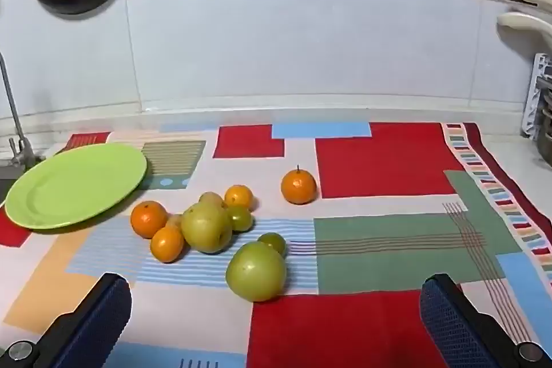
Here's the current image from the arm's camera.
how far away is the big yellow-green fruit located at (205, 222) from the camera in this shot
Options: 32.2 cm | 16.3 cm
32.2 cm
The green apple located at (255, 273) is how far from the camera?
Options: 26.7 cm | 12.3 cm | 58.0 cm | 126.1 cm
26.7 cm
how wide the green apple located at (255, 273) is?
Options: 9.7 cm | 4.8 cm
4.8 cm
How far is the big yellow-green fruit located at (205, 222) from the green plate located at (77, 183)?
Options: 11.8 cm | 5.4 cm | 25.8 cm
25.8 cm
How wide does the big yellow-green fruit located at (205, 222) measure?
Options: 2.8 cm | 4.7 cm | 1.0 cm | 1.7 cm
4.7 cm
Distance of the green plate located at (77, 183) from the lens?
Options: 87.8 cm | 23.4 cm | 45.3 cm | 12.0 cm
45.3 cm
